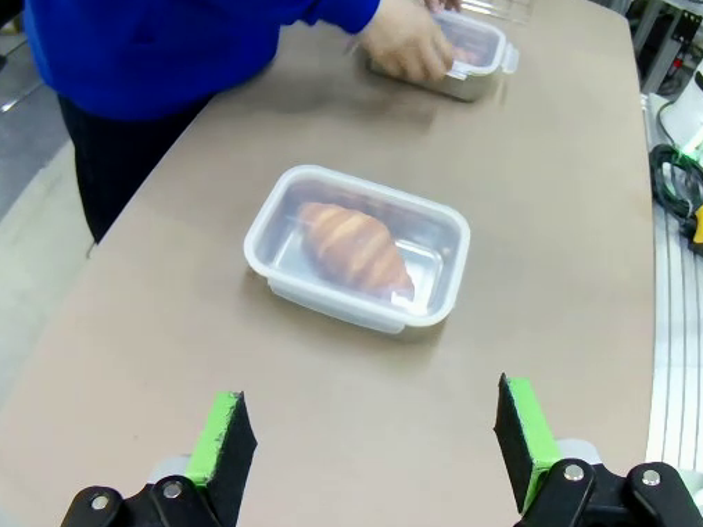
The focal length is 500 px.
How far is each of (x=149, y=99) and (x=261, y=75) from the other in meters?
0.169

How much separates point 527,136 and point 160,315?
1.663 ft

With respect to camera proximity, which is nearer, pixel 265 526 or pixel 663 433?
pixel 265 526

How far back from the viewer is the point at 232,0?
444mm

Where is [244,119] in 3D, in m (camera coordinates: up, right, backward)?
(0.180, -0.135, -0.607)

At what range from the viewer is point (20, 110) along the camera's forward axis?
186.8cm

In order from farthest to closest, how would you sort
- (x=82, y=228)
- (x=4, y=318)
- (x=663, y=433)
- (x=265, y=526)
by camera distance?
1. (x=82, y=228)
2. (x=4, y=318)
3. (x=663, y=433)
4. (x=265, y=526)

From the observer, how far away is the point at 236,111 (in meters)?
0.613

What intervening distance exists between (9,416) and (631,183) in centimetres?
78.3

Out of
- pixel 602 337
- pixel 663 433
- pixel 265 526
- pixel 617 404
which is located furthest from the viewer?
pixel 663 433

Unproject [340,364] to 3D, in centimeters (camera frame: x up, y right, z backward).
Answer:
(-9.0, -1.0, -44.7)

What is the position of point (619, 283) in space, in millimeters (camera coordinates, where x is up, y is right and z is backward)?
(-24, 304, -518)

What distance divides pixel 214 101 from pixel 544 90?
482mm

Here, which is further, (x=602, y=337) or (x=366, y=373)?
(x=602, y=337)

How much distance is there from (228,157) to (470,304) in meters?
0.321

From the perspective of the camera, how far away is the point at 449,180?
577 mm

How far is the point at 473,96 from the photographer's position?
642 millimetres

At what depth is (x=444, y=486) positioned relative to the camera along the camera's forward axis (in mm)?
393

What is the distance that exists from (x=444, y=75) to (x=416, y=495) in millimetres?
475

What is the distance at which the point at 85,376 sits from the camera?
416 mm

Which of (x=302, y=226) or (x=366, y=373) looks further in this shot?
(x=302, y=226)

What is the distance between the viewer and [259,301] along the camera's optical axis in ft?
1.557

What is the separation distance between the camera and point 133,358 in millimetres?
431
